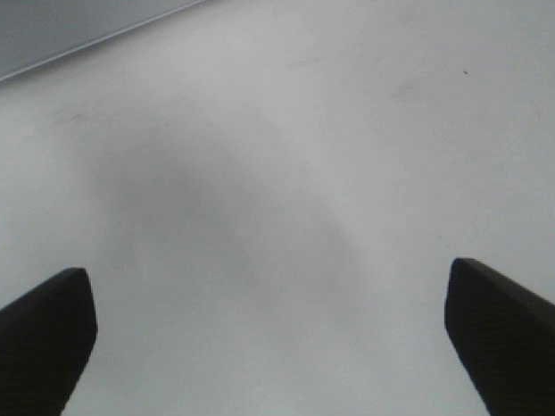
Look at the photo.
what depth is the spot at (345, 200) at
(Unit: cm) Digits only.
25.1
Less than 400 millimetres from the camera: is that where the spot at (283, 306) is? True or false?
True
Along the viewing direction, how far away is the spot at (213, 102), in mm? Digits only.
232
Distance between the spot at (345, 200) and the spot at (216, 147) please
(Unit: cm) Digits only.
7.9
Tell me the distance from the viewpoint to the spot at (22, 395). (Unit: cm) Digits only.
9.0
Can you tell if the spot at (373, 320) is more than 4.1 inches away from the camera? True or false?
True
